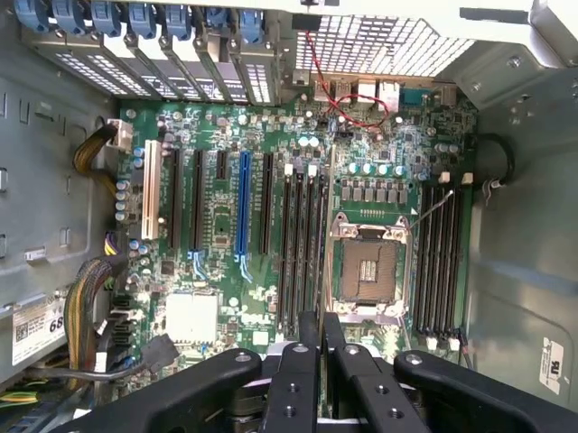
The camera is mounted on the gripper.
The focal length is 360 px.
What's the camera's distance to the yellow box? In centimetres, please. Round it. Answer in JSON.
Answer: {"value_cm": null}
I'd like the distance from the camera to point (90,328). In centimetres, please. Round it. Answer in JSON.
Answer: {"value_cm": 25}
how far between point (495,185) and the blue connector strip at (243,202)
In centimetres, please. Round it. Answer in JSON.
Answer: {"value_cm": 21}
Find a square processor socket and give the pixel. Answer in JSON.
Answer: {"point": [369, 271]}
I want to know how far point (73,19) is from the camera. In centimetres, please. Round it. Answer in JSON.
Answer: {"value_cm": 18}
